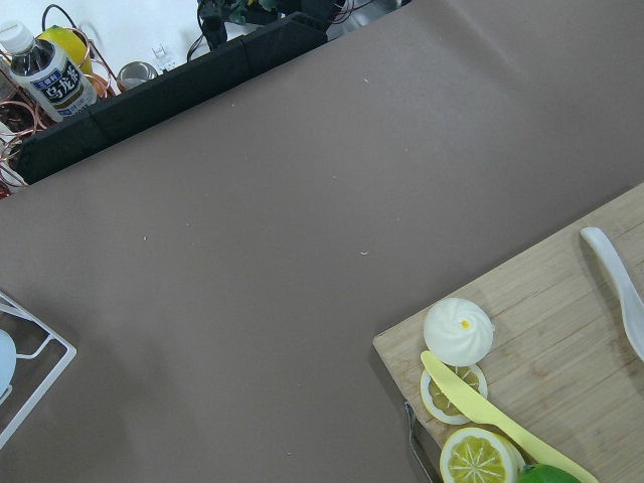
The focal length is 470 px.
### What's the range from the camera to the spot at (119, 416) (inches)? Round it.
17 inches from the camera.

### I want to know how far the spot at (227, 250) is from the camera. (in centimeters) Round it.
Close to 49 centimeters.

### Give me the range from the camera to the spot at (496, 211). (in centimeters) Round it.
Approximately 49 centimeters.

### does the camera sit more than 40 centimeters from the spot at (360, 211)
yes

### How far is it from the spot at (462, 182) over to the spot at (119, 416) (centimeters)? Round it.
Around 41 centimeters.

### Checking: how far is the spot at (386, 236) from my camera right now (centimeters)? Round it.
49 centimeters or so.

